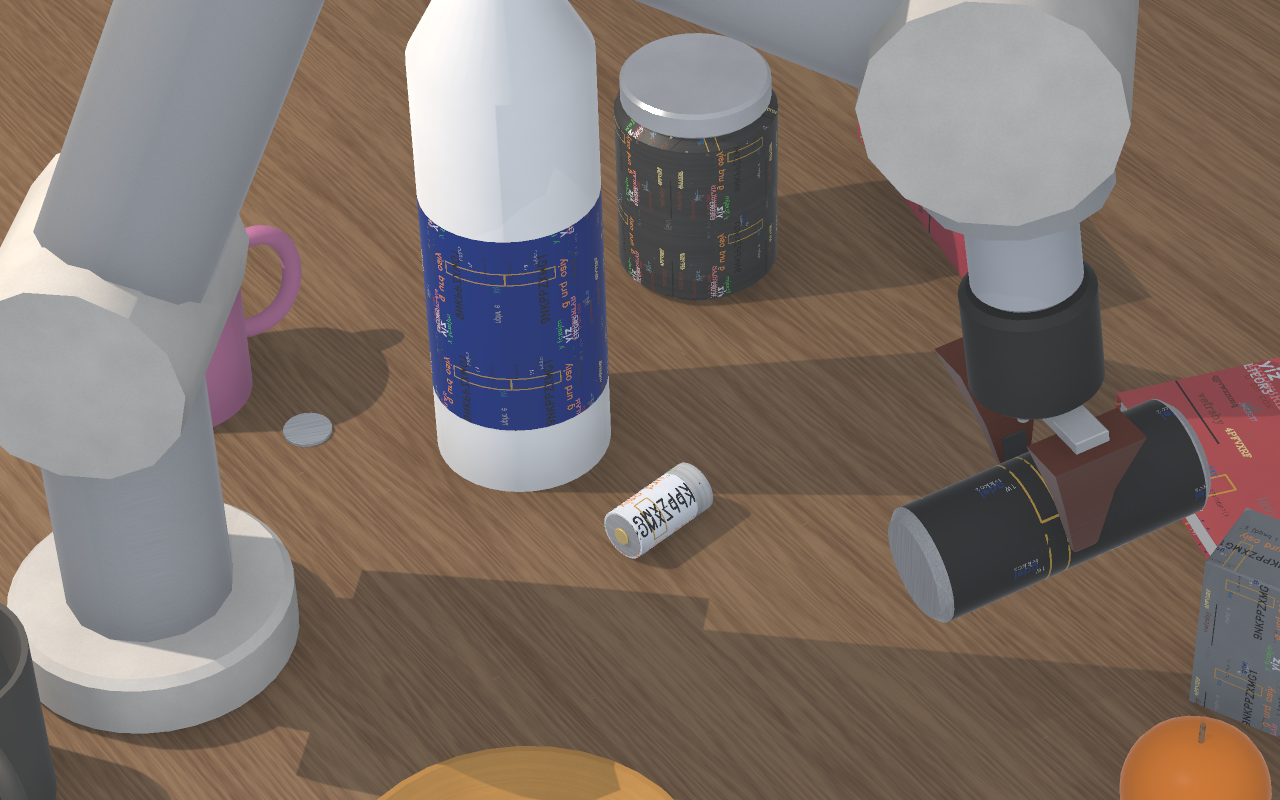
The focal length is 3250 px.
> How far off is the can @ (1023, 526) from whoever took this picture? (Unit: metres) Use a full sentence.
The distance from the camera to the can @ (1023, 526) is 1.37 m.
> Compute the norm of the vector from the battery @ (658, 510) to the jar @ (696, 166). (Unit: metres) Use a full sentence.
Measured in 3D, the distance from the battery @ (658, 510) to the jar @ (696, 166) is 0.20 m.
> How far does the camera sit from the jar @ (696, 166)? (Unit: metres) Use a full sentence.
The distance between the lens and the jar @ (696, 166) is 1.67 m.
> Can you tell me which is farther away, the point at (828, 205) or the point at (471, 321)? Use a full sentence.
Ranking the point at (828, 205) and the point at (471, 321) by depth, the farther comes out as the point at (828, 205).
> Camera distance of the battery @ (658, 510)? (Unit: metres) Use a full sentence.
The camera depth at the battery @ (658, 510) is 1.57 m.
